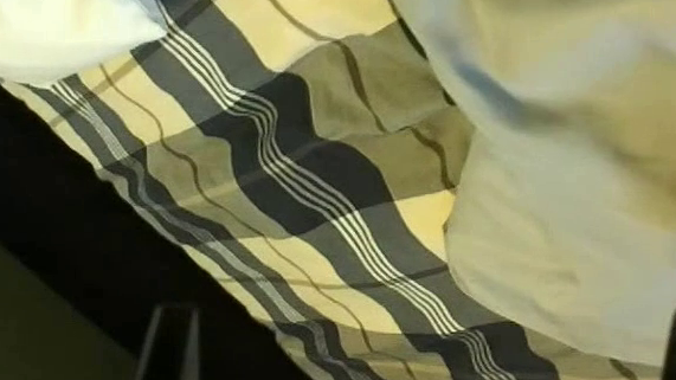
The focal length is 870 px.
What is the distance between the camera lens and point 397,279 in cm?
79.2

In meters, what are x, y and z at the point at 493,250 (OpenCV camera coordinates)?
(0.104, 0.042, 0.598)

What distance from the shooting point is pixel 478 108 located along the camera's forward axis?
496 millimetres

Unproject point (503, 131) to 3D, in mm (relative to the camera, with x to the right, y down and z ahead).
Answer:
(91, -32, 498)

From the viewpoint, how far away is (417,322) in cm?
84.8

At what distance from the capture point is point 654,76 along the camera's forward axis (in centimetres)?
44.4

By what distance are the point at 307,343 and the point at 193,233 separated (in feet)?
0.731

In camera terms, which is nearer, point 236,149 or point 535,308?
point 535,308

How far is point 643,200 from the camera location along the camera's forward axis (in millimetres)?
488

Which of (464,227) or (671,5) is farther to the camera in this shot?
(464,227)

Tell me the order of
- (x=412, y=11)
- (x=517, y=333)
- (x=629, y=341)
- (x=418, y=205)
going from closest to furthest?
(x=412, y=11) < (x=629, y=341) < (x=418, y=205) < (x=517, y=333)

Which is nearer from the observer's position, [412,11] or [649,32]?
[649,32]

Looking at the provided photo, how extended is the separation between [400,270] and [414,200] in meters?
0.118

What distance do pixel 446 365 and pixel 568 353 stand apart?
0.179 m

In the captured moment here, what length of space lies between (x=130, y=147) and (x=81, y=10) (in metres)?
0.377

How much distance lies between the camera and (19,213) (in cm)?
194.5

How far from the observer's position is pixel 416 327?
2.822ft

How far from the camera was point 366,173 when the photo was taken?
2.318 feet

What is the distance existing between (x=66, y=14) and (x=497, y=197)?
0.304 metres

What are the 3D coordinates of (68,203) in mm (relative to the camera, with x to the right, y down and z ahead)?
(-522, 25, 1639)

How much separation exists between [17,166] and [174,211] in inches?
32.74

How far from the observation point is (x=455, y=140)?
23.69 inches

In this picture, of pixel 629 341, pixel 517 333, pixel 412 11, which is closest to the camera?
pixel 412 11
